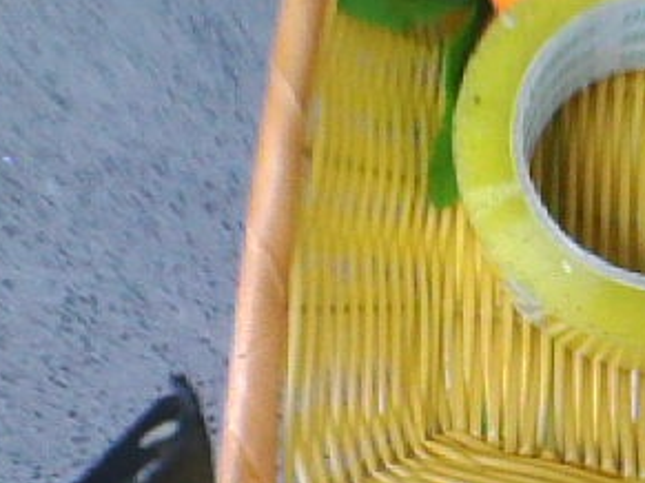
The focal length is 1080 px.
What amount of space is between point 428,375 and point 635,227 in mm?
74

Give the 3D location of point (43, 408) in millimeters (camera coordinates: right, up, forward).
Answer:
(-84, -51, 348)

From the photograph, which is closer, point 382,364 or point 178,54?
point 382,364

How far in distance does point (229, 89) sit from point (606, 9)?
0.438ft

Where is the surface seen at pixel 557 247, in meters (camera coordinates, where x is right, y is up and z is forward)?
(0.057, -0.002, 0.259)

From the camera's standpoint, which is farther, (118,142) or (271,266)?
(118,142)

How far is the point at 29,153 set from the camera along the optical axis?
14.55 inches

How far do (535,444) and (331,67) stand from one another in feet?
0.386

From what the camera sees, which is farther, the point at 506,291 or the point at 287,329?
the point at 506,291

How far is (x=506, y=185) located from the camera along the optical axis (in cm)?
26.5

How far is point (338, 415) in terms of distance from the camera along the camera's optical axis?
11.06 inches

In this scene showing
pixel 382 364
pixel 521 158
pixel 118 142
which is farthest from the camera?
pixel 118 142

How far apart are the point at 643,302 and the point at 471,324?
66mm

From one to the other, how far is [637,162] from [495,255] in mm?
77

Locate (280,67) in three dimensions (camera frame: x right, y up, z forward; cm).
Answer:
(-1.1, 4.5, 28.2)

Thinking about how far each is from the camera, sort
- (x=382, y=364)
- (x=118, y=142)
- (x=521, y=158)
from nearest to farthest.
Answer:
1. (x=521, y=158)
2. (x=382, y=364)
3. (x=118, y=142)

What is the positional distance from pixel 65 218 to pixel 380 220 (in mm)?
115

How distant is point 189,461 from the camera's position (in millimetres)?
104

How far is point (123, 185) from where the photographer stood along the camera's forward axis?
0.359 m

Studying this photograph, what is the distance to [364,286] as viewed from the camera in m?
0.294

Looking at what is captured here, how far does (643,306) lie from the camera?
25.3 centimetres

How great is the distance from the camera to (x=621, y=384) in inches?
11.75

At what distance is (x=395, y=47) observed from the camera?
1.023ft
